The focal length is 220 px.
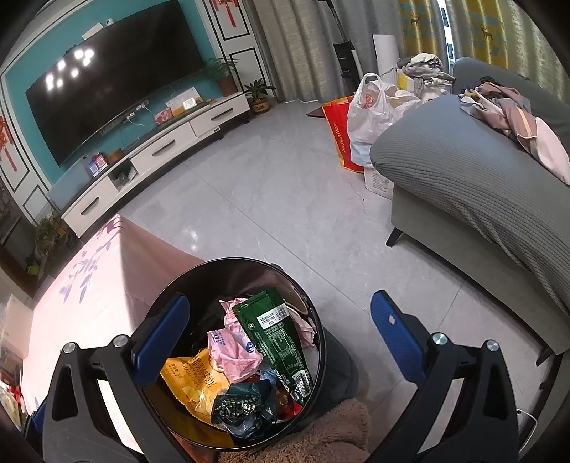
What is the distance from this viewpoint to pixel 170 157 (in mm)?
1637

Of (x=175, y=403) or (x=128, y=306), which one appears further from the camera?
(x=128, y=306)

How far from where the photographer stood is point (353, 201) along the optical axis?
87.3cm

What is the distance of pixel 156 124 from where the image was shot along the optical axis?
161.9 cm

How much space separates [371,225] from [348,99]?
63.9 centimetres

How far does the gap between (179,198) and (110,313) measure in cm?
117.9

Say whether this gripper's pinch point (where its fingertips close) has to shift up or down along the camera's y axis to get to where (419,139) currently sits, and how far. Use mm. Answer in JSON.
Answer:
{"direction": "up", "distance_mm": 237}

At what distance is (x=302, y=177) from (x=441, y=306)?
2.802ft

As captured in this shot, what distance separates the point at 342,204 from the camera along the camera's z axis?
2.890 feet

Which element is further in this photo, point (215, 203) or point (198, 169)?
point (198, 169)

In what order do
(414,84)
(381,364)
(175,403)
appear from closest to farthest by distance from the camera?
(175,403) → (381,364) → (414,84)

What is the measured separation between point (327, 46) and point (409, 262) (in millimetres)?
1857

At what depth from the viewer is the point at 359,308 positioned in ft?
1.899

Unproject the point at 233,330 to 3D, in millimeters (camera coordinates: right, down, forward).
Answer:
(-54, 110, 221)

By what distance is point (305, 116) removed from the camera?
5.664 ft

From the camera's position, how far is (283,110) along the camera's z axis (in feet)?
6.544

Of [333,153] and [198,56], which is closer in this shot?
[333,153]

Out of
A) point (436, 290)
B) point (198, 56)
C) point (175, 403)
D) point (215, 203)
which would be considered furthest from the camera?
point (198, 56)

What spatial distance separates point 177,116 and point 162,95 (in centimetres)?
30.3

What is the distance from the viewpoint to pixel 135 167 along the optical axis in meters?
1.469

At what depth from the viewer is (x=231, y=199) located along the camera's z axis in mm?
1118

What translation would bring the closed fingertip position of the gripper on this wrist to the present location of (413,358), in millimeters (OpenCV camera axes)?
(47, 11, -69)

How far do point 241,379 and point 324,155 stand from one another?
1185 mm

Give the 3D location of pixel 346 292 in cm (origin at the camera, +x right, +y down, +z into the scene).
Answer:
(19.1, 18.7, 62.5)

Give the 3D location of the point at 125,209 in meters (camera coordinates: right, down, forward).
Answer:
(-1.330, -0.177, 1.503)

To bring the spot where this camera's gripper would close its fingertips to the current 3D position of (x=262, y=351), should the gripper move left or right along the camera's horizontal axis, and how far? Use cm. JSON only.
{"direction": "left", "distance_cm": 2.2}

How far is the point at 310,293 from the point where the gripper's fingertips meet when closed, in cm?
55.6
